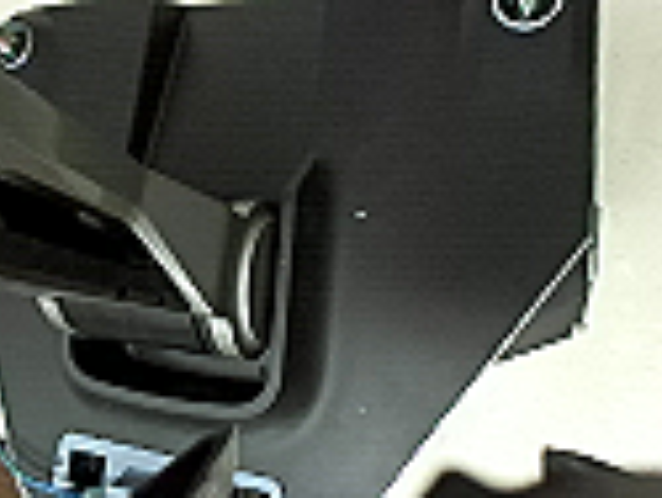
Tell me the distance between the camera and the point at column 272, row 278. Approx. 36 cm.
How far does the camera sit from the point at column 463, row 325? Approx. 36 cm.
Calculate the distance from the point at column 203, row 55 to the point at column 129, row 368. Approx. 33 cm.
